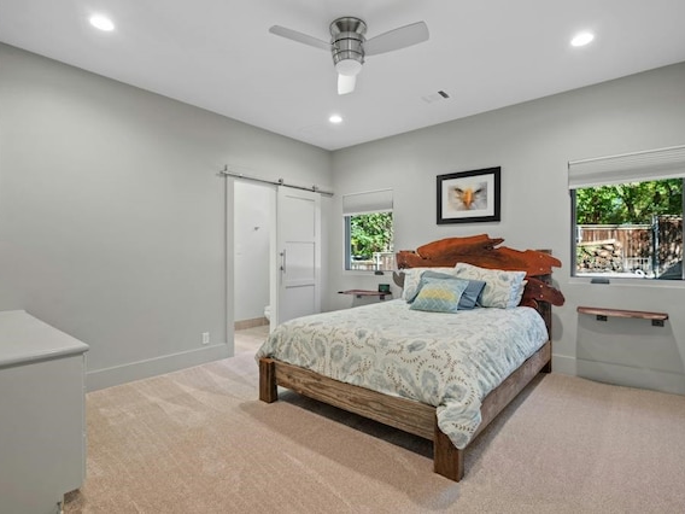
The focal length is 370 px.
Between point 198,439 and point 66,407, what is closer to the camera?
point 66,407

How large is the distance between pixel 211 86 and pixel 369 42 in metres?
1.73

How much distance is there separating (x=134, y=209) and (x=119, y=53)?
1269 millimetres

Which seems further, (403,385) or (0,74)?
(0,74)

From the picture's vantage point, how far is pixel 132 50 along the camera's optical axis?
9.33ft

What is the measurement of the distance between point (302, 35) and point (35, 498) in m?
2.64

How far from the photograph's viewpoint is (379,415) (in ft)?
7.26

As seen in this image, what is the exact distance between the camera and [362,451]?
7.06 feet

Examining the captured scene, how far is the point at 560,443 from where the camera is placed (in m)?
2.21

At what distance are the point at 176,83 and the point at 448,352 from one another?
323cm

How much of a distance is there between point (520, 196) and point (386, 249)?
72.5 inches

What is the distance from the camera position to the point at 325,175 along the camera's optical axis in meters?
5.40

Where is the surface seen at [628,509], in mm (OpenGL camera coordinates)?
(1277, -1125, -1622)

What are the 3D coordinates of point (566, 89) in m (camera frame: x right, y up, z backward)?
(2.10, 1.57, -3.43)

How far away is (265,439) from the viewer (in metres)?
2.30

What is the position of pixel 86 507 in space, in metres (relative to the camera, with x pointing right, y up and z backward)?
(-1.16, -1.14, -1.71)

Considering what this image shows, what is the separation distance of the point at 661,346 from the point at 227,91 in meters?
4.42

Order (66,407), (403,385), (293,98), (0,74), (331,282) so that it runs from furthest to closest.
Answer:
(331,282) → (293,98) → (0,74) → (403,385) → (66,407)

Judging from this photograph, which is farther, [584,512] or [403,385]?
[403,385]

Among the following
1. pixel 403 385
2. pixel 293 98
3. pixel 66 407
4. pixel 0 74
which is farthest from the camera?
pixel 293 98

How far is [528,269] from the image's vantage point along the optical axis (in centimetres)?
358

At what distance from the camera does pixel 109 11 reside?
241cm

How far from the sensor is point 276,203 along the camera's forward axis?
4.72 m
